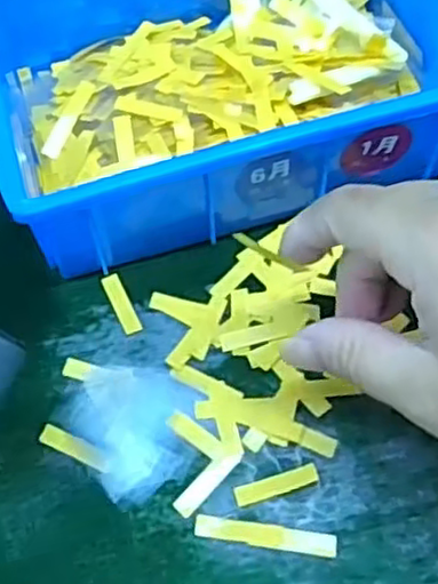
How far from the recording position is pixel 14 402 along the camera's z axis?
289 millimetres

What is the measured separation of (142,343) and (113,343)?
0.45 inches

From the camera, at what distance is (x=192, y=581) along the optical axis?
25.9 centimetres

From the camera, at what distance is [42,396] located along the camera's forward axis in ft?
0.955

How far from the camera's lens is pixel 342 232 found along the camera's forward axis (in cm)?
22.1

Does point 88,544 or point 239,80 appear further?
point 239,80

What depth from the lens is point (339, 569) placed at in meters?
0.260

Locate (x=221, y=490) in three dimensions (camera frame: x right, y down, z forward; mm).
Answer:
(0, 70, 272)

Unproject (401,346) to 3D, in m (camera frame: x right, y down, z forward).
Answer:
(0.050, 0.015, 0.214)

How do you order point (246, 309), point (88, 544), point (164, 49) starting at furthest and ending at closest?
point (164, 49), point (246, 309), point (88, 544)

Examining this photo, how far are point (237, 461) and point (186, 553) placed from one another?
0.120ft

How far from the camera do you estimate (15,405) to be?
0.947 ft

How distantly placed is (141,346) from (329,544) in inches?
3.99

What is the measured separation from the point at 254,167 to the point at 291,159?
1.4 centimetres

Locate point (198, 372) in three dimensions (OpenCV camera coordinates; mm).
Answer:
(-8, 31, 295)

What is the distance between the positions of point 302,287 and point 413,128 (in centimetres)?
7.6

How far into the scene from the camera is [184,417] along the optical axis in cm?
28.4

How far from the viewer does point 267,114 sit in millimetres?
325

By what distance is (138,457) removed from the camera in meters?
0.278

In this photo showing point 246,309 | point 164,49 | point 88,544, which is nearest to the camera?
point 88,544

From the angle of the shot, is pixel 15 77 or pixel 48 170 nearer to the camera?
pixel 48 170

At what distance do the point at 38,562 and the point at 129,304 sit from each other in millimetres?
105
